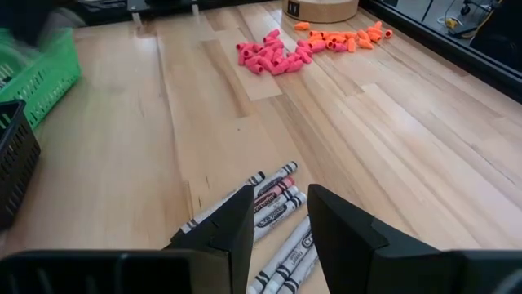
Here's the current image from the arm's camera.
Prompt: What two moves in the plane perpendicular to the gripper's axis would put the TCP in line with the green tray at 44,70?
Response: left by 24.8 centimetres, then up by 3.4 centimetres

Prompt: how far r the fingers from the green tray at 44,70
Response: 32.4 centimetres

